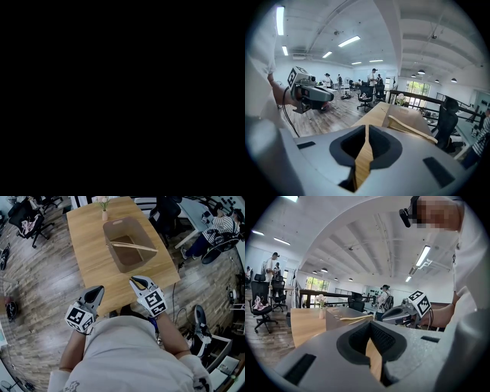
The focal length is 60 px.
Q: Based on this photo, what's the distance between the container at (335, 319) and pixel (415, 264)?
A) 153 centimetres B) 71 centimetres C) 332 centimetres
A: C)
Q: What depth would a depth sensor at the camera report for the container at (335, 319)?
A) 21 centimetres B) 33 centimetres
A: B)
Q: Is pixel (350, 245) set back farther from the camera than pixel (327, 271)?
A) No B) Yes
A: A)
